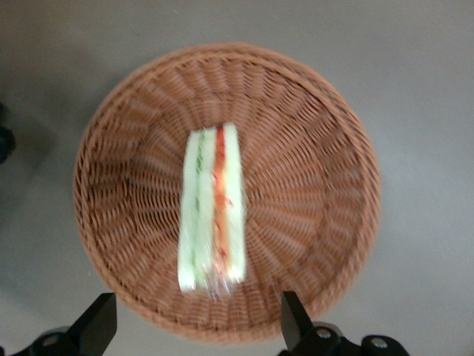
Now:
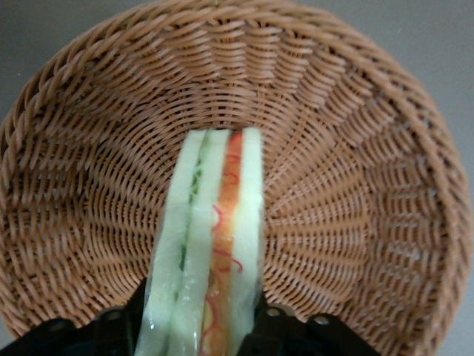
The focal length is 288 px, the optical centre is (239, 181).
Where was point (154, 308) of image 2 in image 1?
[187, 231]
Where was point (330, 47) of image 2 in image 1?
[252, 61]
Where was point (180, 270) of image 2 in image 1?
[197, 210]
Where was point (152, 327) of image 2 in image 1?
[188, 240]
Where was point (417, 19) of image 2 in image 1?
[313, 21]
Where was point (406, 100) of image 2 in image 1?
[305, 80]
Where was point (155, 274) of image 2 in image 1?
[184, 216]
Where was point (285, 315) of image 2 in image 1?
on the gripper
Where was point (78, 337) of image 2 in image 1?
on the gripper
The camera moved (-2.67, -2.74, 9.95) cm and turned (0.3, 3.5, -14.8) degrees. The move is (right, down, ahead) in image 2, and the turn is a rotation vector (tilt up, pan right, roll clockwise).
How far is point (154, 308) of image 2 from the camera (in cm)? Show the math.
In image 1: (187, 231)
Lens distortion: small
With the camera's turn undone = (187, 231) rotated by (-0.3, -3.5, 14.8) degrees = (157, 216)
Disparity in y = 216 − 308 = -92 px
Pixels from centre = 216 − 181 = 35 px
Depth = (focal length × move down − pixels from centre × move ahead) / disparity = (288 × (-2.74) − 35 × 9.95) / (-92) = (-789.12 − 348.25) / (-92) = -1137.37 / (-92) = 12.4 cm
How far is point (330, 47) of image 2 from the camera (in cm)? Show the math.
In image 1: (252, 61)
Lens distortion: small
With the camera's turn undone = (252, 61) rotated by (-0.3, -3.5, 14.8) degrees = (264, 68)
Disparity in x = 264 − 330 = -66 px
Pixels from centre = 264 − 239 = 25 px
Depth = (focal length × move right − pixels from centre × move ahead) / disparity = (288 × (-2.67) − 25 × 9.95) / (-66) = (-768.96 − 248.75) / (-66) = -1017.71 / (-66) = 15.4 cm
